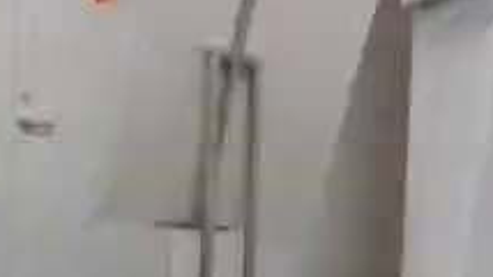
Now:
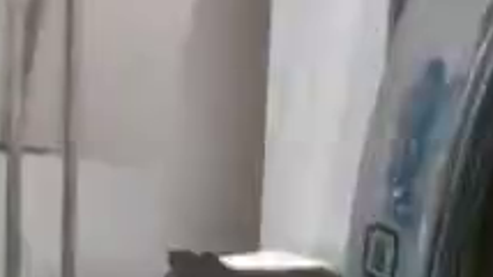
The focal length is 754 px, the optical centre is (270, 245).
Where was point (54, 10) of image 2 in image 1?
[238, 112]
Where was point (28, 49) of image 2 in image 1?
[217, 144]
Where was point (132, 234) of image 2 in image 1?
out of view
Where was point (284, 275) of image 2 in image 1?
out of view
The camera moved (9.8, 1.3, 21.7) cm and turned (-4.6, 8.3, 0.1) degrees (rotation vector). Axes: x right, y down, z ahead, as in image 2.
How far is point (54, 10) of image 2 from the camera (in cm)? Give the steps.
Match in image 1: (238, 112)
Lens distortion: small
Corrected for the turn = (238, 112) rotated by (4.6, -8.3, -0.1) degrees = (125, 46)
Disparity in x = 125 - 54 = 71 px
Pixels from centre = 125 - 270 = -145 px
Depth = (focal length · move right - pixels from centre · move ahead) / disparity = (754 · 9.8 - (-145) · 21.7) / 71 = (7389.2 - (-3146.5)) / 71 = 10535.7 / 71 = 148.4 cm
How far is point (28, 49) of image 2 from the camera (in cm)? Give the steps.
Match in image 1: (217, 144)
Lens distortion: small
Corrected for the turn = (217, 144) rotated by (4.6, -8.3, -0.1) degrees = (103, 79)
Disparity in x = 103 - 28 = 75 px
Pixels from centre = 103 - 270 = -167 px
Depth = (focal length · move right - pixels from centre · move ahead) / disparity = (754 · 9.8 - (-167) · 21.7) / 75 = (7389.2 - (-3623.9)) / 75 = 11013.1 / 75 = 146.8 cm
